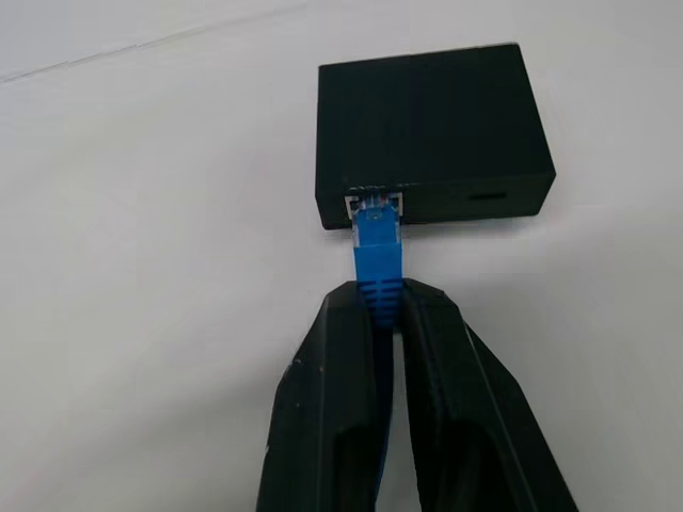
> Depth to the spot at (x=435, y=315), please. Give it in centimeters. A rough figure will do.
7 centimeters.
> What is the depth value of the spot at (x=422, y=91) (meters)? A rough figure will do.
0.10 meters.
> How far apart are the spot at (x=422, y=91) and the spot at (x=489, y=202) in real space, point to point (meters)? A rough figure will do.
0.03 meters.
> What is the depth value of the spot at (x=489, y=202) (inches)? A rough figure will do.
4 inches.
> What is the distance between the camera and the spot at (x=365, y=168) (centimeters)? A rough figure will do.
10 centimeters.
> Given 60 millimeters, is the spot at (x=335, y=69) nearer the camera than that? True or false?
False.
